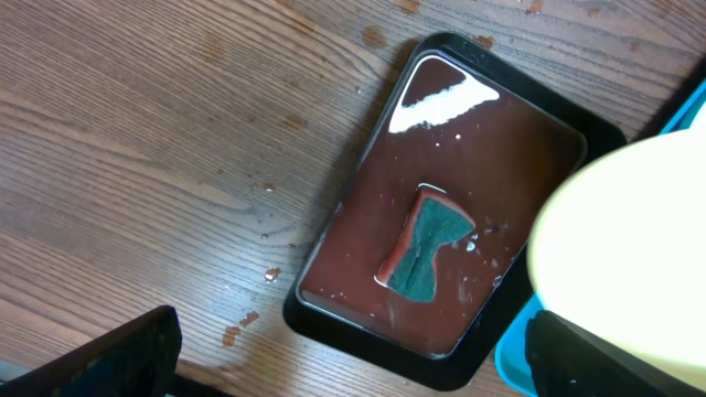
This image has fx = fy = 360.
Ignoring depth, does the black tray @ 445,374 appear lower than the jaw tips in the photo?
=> yes
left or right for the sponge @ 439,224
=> right
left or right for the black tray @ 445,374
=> right
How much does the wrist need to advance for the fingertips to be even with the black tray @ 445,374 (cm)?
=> 16.9
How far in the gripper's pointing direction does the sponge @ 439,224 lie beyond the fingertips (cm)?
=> 19.1
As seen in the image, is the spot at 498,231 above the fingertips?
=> yes
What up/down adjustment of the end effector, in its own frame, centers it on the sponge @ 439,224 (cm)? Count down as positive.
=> 7.9
